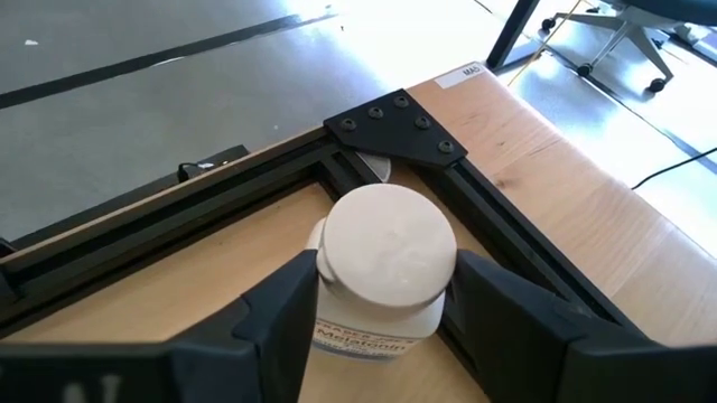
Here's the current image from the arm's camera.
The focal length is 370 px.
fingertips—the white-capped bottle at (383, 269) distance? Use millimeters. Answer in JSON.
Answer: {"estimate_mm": 10}
